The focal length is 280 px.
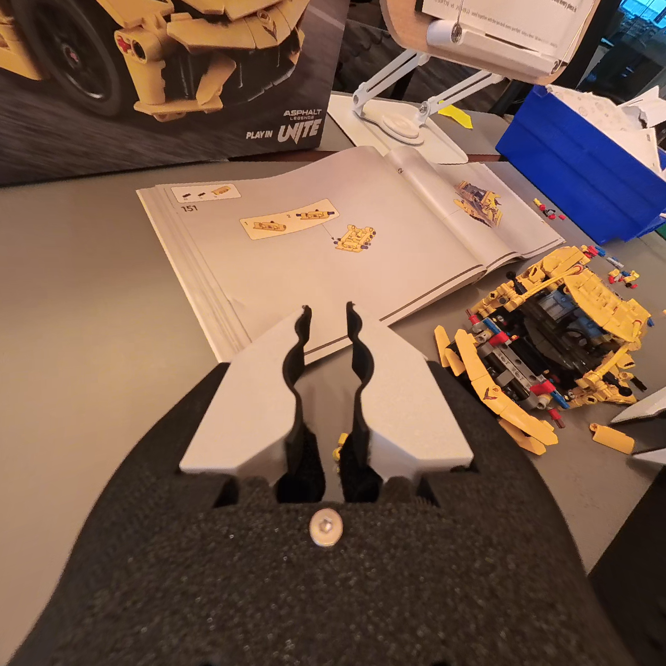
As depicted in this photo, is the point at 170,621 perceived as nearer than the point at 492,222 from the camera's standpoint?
Yes

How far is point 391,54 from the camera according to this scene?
2723 millimetres

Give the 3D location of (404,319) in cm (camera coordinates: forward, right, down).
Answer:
(24.6, 6.3, -1.2)

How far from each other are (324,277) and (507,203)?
37.5 centimetres

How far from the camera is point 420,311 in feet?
0.85

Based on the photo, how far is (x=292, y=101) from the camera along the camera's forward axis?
273mm

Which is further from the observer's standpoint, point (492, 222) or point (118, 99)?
point (492, 222)

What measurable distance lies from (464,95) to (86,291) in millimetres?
533

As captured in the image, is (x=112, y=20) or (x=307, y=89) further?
(x=307, y=89)

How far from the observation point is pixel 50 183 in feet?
0.67

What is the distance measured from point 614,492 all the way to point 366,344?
10.82 inches

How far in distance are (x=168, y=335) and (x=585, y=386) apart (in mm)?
309

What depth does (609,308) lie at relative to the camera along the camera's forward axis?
23.1cm

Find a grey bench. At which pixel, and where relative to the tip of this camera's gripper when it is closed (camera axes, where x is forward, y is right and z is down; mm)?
[72, 324], offset (11, -153, 9)

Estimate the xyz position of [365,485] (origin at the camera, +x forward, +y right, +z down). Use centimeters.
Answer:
(16.8, 1.9, 9.2)

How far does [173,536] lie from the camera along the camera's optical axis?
0.159 ft

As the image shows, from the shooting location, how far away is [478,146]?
20.46 inches

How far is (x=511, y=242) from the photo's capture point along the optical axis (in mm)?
369
